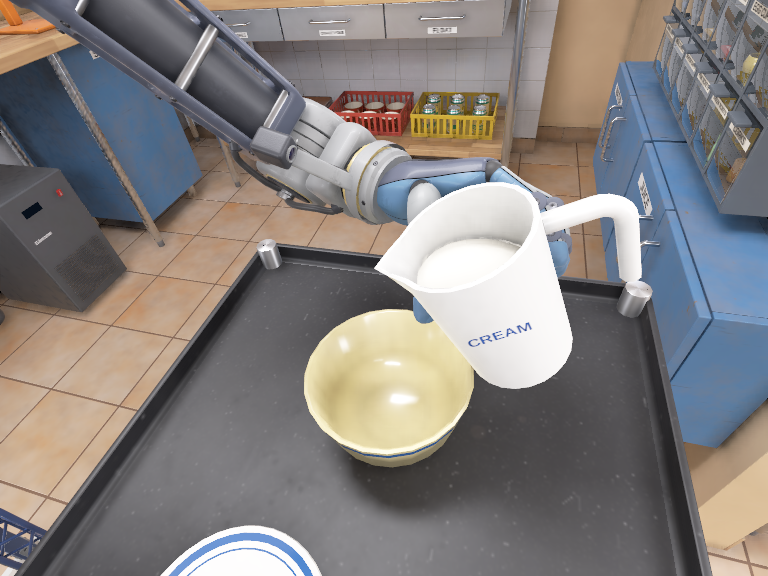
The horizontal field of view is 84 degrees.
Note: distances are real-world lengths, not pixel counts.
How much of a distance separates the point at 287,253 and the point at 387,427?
0.274 meters

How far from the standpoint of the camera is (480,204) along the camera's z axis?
0.262 m

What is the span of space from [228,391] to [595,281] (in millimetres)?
390

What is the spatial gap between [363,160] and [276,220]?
191.5 centimetres

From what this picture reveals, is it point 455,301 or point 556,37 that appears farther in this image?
point 556,37

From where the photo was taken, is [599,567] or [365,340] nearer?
[599,567]

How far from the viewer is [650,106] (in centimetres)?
116.0

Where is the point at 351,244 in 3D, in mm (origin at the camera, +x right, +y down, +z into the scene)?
(-149, -200, 1941)

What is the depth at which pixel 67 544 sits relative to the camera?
0.323 metres

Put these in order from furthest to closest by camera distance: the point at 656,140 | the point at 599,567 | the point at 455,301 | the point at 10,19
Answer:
the point at 10,19, the point at 656,140, the point at 599,567, the point at 455,301

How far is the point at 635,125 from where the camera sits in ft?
3.695

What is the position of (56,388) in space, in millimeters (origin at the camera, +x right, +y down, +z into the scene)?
(-1159, 356, 1498)

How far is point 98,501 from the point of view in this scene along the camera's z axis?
0.345 m

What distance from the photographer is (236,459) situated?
1.189 ft

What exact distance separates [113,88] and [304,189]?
1904mm

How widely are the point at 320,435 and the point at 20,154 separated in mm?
2267

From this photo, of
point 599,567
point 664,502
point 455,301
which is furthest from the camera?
point 664,502

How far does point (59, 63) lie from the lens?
1.488 metres

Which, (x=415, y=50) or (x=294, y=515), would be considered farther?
(x=415, y=50)

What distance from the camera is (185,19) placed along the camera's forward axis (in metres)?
0.280

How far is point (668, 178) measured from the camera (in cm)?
90.6

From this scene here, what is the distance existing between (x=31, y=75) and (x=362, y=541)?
210.8cm

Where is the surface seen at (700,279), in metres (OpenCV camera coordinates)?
(0.518, -0.014, 0.693)
